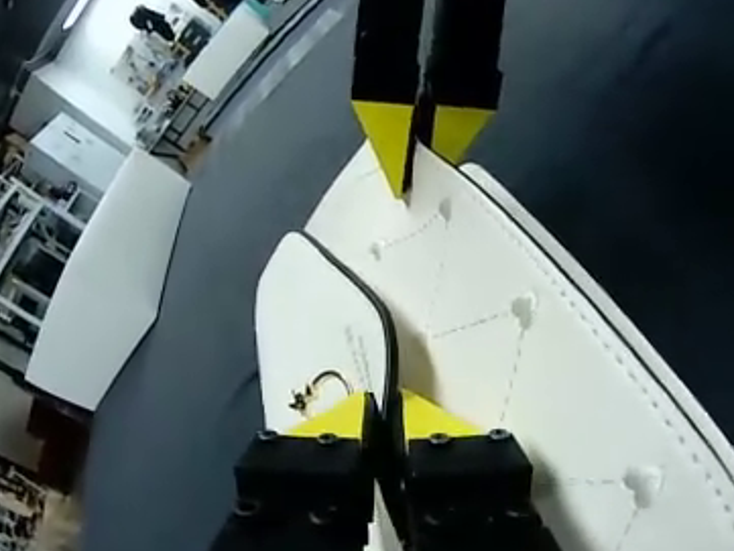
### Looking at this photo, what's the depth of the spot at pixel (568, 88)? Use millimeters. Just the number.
195

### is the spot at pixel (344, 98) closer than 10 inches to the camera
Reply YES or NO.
NO

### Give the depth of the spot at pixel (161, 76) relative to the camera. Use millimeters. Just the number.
4671

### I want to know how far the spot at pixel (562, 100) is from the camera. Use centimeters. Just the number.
19.5

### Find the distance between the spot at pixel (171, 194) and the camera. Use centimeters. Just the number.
74.5

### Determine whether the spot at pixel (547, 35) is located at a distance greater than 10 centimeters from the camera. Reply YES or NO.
YES

